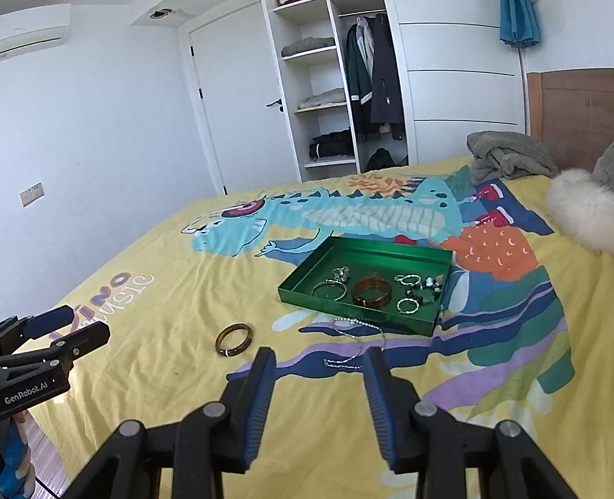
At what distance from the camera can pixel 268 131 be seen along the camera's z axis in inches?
93.26

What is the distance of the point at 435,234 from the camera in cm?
66.6

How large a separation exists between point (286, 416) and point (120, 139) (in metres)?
2.254

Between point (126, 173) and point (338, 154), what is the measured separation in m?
1.572

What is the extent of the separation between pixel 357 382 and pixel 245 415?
1.100 feet

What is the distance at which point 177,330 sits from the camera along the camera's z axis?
55.5cm

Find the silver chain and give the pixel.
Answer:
(345, 320)

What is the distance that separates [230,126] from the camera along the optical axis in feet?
8.070

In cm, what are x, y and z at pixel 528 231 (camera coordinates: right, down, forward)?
(46.1, -5.0, 47.8)

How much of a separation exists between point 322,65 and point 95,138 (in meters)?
1.756

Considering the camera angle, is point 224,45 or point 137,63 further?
point 224,45

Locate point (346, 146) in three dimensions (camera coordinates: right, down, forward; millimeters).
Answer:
(252, -679, 1818)

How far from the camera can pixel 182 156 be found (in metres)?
2.394

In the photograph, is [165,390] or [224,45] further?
[224,45]

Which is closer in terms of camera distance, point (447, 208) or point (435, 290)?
point (435, 290)

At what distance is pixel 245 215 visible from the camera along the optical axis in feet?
3.636

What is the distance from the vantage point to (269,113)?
228.3 cm

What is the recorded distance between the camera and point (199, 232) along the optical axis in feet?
3.427
